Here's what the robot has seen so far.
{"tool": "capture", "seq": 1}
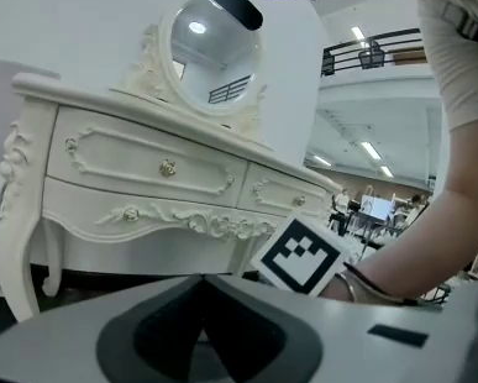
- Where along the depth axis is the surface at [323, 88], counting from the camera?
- 3067 mm.
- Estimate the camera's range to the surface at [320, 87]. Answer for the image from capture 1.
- 3086 mm.
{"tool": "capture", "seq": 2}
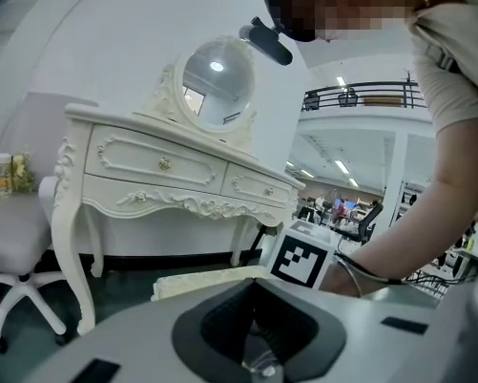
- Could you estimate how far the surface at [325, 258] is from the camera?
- 125 mm.
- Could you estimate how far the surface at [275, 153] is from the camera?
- 1156 mm.
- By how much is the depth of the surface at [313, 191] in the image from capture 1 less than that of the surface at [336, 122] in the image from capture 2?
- 1915 mm.
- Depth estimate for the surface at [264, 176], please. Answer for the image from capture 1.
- 485 mm.
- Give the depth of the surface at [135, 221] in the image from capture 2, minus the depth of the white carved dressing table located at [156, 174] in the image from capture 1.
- 398 mm.
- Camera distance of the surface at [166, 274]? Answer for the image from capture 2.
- 785 mm.
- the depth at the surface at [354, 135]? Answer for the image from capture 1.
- 4188 mm.
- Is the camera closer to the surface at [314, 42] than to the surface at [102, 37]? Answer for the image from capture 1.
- No.
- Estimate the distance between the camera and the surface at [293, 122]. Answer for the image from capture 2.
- 1221 mm.
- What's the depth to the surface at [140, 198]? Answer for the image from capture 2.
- 333 mm.
